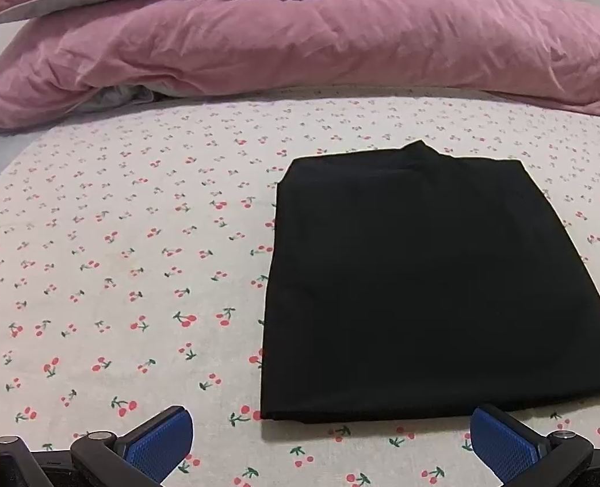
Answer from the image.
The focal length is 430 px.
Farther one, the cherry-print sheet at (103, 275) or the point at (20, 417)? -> the cherry-print sheet at (103, 275)
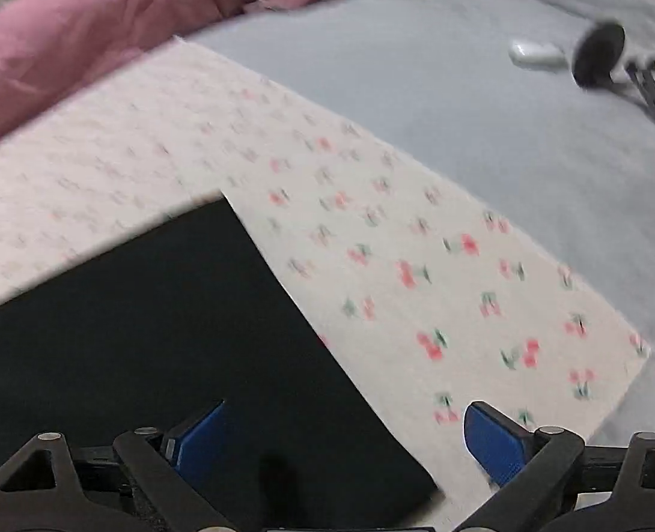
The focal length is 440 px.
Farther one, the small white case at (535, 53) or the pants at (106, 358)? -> the small white case
